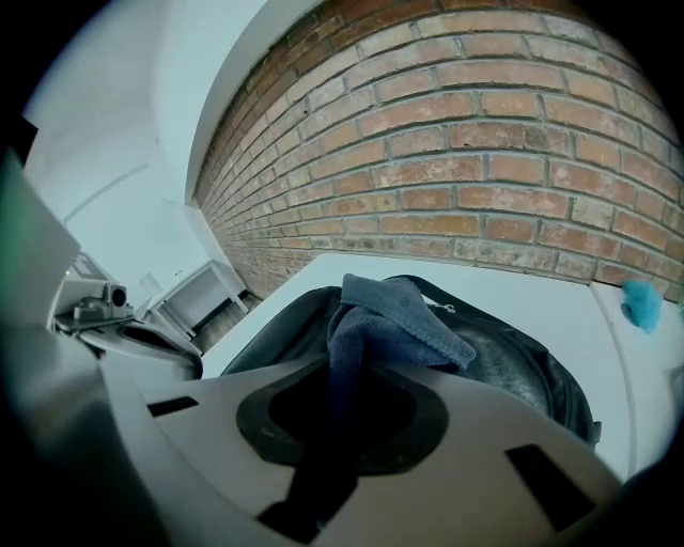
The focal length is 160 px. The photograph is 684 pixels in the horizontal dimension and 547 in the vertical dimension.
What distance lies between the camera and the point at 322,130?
0.331m

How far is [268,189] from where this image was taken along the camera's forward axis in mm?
585

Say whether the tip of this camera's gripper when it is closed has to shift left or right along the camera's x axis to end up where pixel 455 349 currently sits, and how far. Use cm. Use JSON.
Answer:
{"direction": "right", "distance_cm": 8.5}

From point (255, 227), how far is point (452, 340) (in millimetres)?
994

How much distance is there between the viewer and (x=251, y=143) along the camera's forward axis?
477 mm

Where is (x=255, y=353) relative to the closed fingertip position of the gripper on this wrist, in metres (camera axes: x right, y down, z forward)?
(-0.074, 0.019, 0.023)

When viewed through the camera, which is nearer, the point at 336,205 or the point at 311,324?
the point at 311,324

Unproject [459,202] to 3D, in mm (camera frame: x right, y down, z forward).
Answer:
(234, -149, 271)

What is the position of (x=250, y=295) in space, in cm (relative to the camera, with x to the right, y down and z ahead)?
(-134.3, 28.7, 211.1)

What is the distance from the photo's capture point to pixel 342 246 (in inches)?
21.25

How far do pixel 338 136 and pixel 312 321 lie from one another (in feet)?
1.381

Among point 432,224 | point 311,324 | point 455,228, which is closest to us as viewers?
point 311,324

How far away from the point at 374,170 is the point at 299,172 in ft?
0.841

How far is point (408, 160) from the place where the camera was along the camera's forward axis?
0.918 feet

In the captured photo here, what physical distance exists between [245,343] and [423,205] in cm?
51.6

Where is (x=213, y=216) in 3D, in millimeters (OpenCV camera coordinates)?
(-1279, -578, 1265)

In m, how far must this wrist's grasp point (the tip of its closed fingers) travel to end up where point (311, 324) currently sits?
0.051

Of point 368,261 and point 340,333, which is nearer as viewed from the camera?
point 340,333

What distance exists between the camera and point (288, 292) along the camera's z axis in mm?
454

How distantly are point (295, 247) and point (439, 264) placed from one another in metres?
0.586

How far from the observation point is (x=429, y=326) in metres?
0.102

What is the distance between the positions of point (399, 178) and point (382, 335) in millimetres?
346

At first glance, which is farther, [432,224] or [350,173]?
[350,173]

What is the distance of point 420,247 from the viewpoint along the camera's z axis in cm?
38.3

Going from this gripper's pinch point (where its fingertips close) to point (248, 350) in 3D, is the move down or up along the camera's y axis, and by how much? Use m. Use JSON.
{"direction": "down", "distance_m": 0.019}

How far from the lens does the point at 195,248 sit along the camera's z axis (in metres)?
1.536

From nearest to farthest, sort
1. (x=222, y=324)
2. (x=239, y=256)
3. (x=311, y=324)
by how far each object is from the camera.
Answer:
(x=311, y=324) → (x=239, y=256) → (x=222, y=324)
